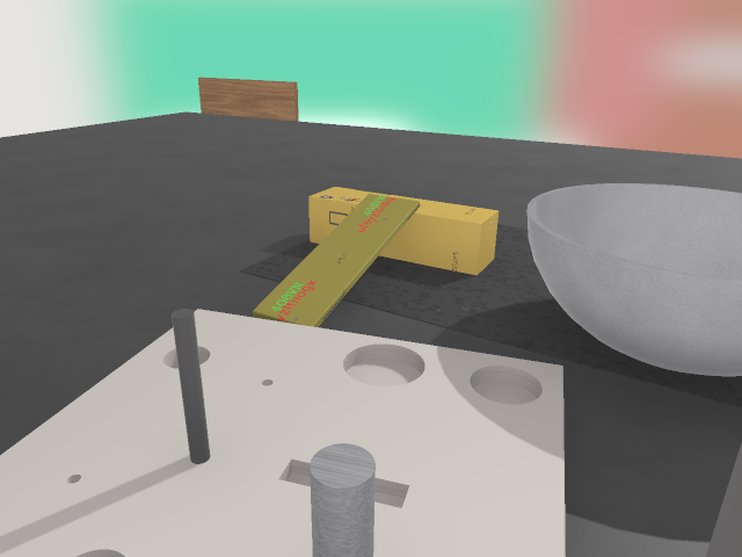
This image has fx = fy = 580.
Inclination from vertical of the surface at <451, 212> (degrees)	89
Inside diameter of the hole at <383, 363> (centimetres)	4
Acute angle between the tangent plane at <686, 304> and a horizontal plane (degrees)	78
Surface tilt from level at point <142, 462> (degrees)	0
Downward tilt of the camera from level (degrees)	22
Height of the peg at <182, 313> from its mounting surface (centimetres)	6
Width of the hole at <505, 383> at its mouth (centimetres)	3
